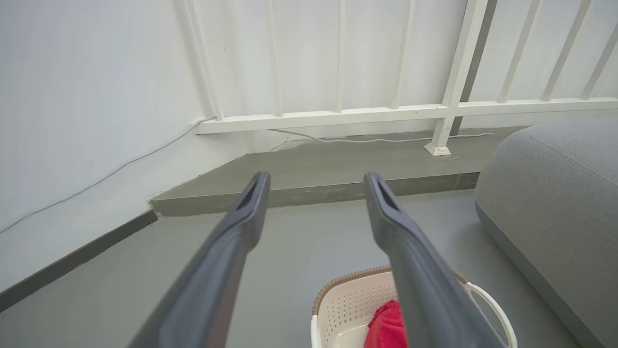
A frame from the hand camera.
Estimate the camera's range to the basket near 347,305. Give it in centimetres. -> 45.3cm
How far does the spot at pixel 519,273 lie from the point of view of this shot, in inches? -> 21.6in
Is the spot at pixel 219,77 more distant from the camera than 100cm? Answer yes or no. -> no
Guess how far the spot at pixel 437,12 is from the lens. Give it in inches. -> 33.0in
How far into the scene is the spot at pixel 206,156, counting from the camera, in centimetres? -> 82.0cm
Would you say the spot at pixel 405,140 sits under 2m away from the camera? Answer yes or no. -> yes
